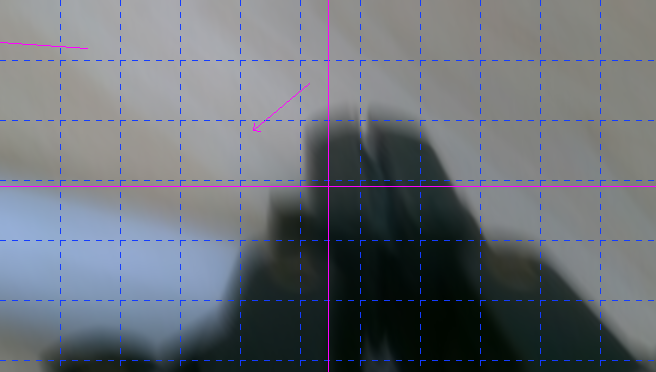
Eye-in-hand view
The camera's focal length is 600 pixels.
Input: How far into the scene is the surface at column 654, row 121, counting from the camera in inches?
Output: 5.7 in
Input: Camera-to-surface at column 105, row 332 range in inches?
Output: 3.4 in
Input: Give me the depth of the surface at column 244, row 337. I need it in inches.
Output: 2.4 in
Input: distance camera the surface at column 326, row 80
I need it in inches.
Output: 5.4 in
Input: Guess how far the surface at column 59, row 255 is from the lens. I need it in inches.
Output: 4.1 in
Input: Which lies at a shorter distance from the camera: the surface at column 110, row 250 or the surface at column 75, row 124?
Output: the surface at column 110, row 250
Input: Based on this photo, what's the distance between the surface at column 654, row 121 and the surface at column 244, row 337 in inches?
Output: 4.9 in
